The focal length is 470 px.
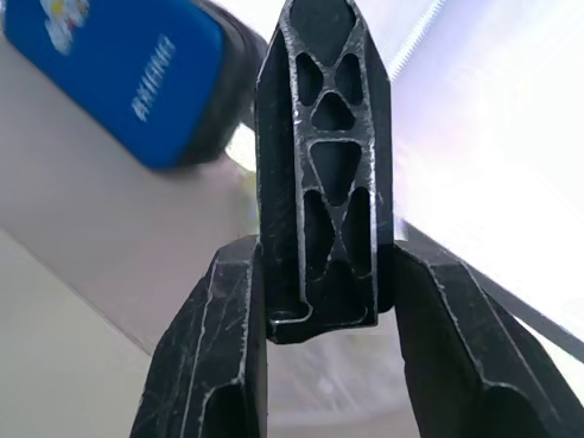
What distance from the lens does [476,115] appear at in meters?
0.71

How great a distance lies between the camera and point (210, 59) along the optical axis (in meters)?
0.48

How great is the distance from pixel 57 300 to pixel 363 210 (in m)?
0.30

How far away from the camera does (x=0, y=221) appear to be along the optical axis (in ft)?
1.19

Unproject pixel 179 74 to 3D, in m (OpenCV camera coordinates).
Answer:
(-0.121, -0.156, 0.499)

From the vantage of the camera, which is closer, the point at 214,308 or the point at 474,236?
the point at 214,308

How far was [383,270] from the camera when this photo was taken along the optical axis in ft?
0.31

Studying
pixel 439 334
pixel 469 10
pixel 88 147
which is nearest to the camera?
pixel 439 334

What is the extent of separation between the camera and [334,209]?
92 mm

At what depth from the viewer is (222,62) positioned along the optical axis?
1.610ft

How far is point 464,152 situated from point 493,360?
2.360 feet

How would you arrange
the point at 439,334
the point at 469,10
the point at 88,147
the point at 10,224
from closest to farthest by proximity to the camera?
the point at 439,334 → the point at 10,224 → the point at 88,147 → the point at 469,10

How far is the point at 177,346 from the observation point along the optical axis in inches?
2.59

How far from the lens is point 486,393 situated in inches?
2.38

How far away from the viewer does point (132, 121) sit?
0.53m

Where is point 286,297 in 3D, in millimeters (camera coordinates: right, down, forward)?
(-1, 16, 94)

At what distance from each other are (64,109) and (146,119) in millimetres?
105

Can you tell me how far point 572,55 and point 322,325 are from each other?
730mm

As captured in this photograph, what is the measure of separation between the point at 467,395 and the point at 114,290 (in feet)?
1.13

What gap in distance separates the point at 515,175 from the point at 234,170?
431 millimetres

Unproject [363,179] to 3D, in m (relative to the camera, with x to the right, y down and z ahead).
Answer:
(0.014, -0.008, 0.093)

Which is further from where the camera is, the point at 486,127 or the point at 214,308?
the point at 486,127

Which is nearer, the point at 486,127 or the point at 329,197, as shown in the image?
the point at 329,197
